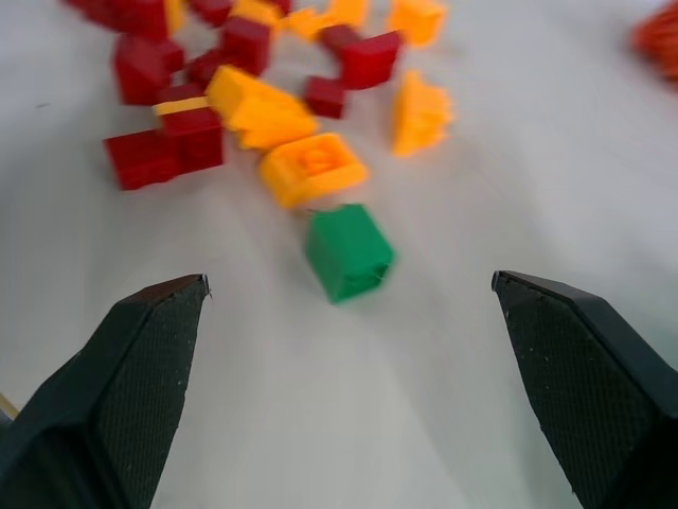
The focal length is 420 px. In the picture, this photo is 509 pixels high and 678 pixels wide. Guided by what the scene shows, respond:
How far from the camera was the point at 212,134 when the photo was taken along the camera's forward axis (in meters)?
0.234

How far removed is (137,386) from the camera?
0.214ft

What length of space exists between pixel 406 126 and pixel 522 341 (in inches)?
8.40

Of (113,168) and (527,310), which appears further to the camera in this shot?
(113,168)

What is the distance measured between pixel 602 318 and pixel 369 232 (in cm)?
14.3

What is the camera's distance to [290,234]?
0.235 metres

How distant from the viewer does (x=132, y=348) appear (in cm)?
6.5

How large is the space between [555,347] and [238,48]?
0.290m

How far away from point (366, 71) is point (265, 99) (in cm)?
11.2

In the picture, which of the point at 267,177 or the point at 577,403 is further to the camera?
the point at 267,177

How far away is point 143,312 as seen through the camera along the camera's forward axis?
7.2 centimetres

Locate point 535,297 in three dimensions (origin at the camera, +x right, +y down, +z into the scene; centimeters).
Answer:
(4.1, 0.9, 8.5)

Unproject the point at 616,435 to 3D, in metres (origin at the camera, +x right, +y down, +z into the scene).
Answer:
(0.042, 0.027, 0.062)

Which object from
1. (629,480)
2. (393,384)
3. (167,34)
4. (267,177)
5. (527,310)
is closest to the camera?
(629,480)

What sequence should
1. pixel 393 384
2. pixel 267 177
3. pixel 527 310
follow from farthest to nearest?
pixel 267 177
pixel 393 384
pixel 527 310

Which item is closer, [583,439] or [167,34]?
[583,439]

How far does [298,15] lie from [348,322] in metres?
0.264

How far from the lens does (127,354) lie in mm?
64

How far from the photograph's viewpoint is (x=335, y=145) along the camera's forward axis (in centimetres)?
25.4

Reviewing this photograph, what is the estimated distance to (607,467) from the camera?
0.208ft

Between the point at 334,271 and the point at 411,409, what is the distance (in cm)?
7.3

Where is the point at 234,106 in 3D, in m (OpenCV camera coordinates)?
(-0.054, -0.079, 0.227)

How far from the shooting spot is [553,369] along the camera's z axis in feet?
0.253
